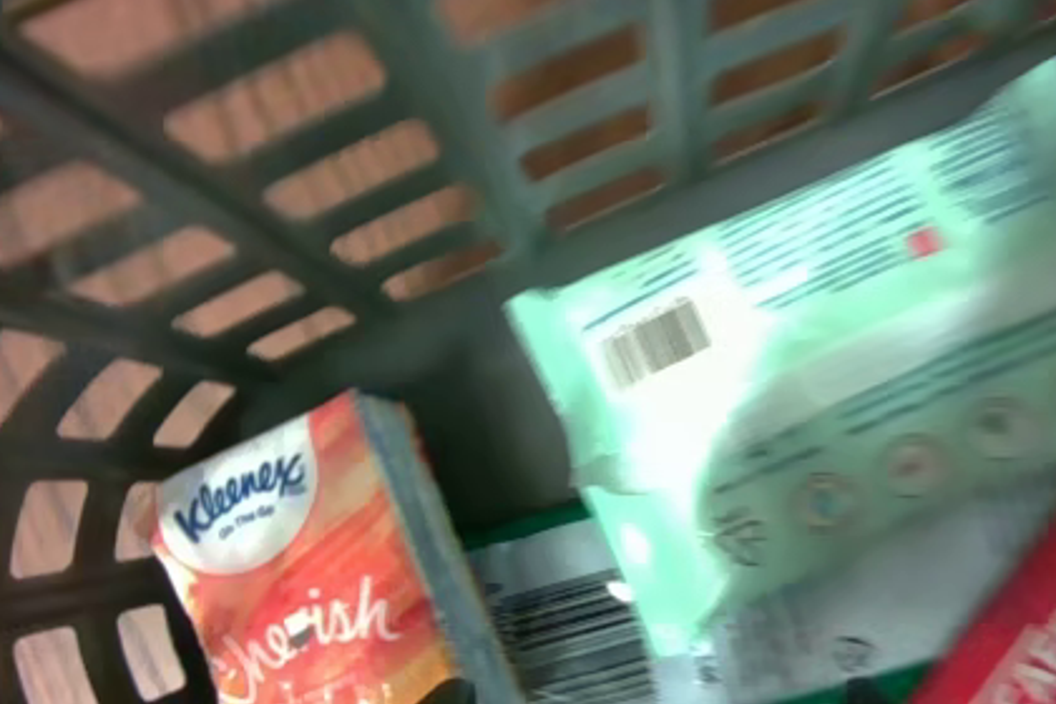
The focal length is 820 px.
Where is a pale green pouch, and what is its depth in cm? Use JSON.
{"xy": [916, 333], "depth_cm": 16.5}
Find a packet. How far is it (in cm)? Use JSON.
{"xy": [308, 554], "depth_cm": 15.5}
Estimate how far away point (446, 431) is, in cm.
19.1
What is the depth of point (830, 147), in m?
0.175
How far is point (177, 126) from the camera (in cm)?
9.8
